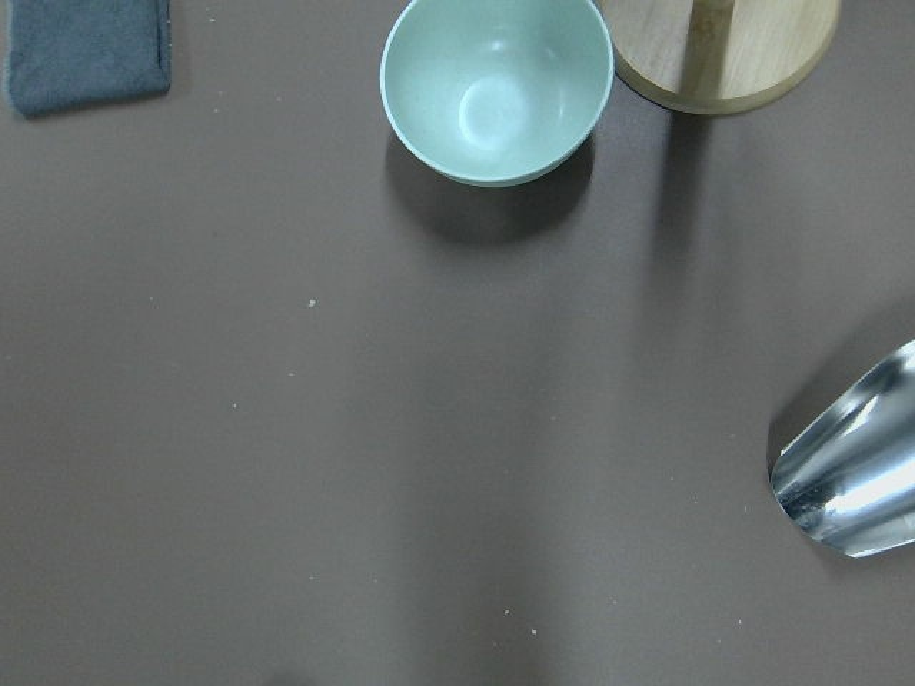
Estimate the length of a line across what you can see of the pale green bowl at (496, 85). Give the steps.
True size ≈ 13.0 cm
Edge pixels: (382, 92), (609, 92)
Size in pixels = 609 − 382 = 227 px
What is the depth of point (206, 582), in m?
0.42
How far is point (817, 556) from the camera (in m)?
0.38
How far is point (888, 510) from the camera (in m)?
0.36
